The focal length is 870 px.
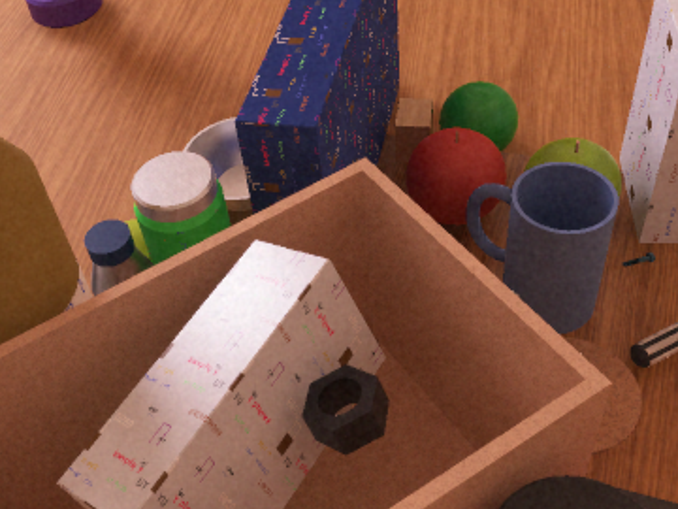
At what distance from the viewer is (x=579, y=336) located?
64.1 centimetres

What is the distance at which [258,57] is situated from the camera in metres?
0.90

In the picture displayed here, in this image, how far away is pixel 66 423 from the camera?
512 millimetres

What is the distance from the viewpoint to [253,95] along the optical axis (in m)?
0.56

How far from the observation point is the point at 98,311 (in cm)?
47.0

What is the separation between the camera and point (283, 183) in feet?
1.90

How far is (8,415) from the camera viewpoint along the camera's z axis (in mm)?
479

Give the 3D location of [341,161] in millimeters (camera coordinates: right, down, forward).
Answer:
(2, -67, 624)

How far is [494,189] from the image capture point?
615 mm

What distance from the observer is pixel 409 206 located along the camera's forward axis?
0.50m
